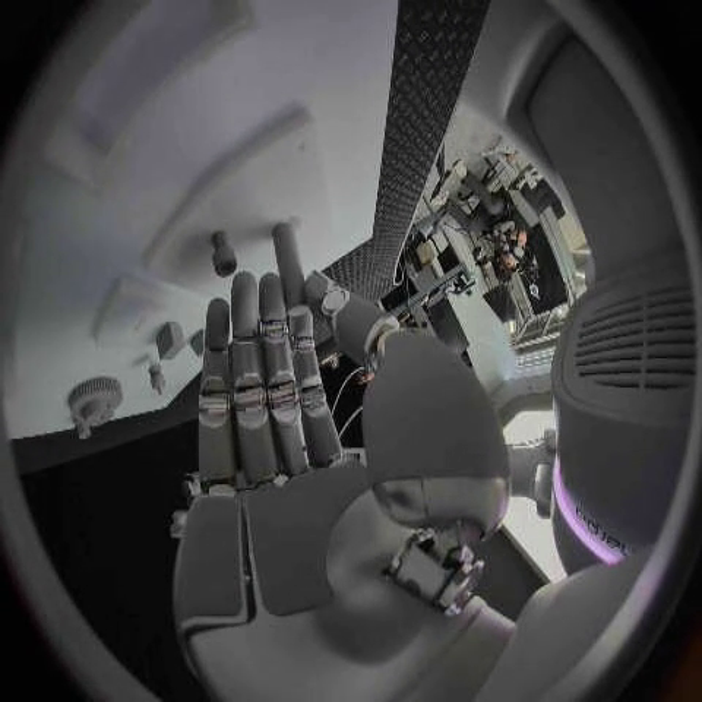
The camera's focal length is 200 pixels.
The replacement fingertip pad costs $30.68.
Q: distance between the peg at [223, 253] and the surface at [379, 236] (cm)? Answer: 21.8
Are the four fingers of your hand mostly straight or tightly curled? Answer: Mostly straight
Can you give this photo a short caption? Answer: A grey robotic hand reaches toward a pale board with small parts on it, with a cluttered work area in the background.
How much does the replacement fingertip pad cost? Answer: The replacement fingertip pad costs $30.68.
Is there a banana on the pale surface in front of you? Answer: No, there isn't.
